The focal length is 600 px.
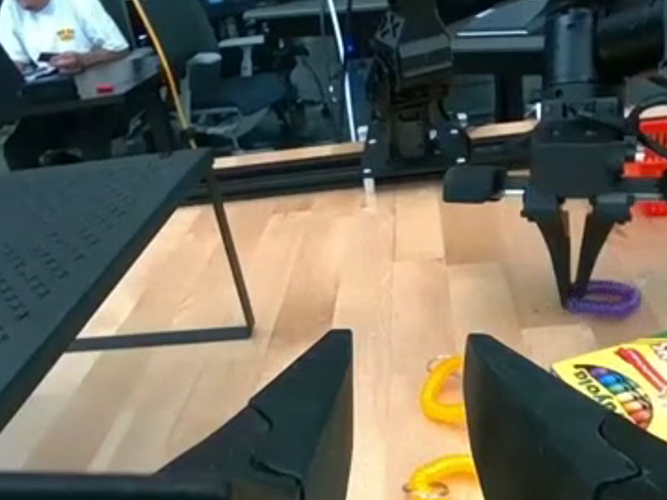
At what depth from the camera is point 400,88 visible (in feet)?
2.17

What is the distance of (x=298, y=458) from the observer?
0.06 meters

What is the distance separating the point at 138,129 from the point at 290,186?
1.78 meters

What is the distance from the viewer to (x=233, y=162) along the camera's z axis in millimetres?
866

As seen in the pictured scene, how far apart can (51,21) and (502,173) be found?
2.52m

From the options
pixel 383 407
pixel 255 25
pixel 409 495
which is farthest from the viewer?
pixel 255 25

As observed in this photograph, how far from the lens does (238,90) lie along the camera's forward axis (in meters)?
2.88

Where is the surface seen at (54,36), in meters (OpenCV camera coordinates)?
(-1.126, -0.864, 2.445)

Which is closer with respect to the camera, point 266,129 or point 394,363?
point 394,363

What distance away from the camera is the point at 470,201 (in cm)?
45.7

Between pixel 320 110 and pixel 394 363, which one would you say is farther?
pixel 320 110

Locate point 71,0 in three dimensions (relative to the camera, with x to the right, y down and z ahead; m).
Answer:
(-1.077, -1.025, 2.485)

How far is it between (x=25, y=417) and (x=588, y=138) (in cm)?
44.1

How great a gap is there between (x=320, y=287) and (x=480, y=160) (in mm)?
284

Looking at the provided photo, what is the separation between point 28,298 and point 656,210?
1.731ft

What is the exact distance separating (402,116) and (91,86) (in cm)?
172.4

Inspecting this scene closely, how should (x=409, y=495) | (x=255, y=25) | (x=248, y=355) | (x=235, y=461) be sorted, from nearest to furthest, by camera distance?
(x=235, y=461), (x=409, y=495), (x=248, y=355), (x=255, y=25)

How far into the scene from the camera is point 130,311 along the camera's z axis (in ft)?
1.83

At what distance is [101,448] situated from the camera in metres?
0.40

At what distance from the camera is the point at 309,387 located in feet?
0.27

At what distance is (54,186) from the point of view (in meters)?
0.40

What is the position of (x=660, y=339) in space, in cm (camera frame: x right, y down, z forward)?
(20.1, 5.5, 36.2)

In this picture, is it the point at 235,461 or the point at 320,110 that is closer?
the point at 235,461
